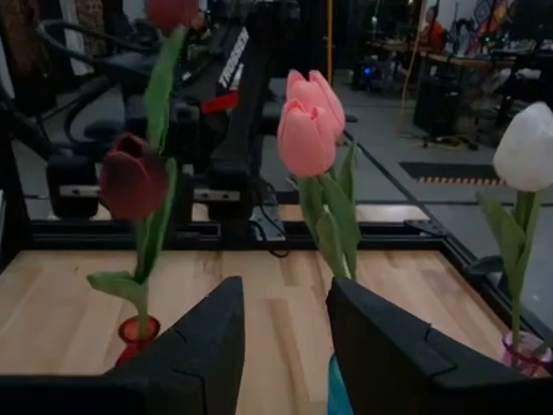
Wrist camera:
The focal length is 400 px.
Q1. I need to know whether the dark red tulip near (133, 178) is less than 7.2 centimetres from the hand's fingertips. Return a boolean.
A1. false

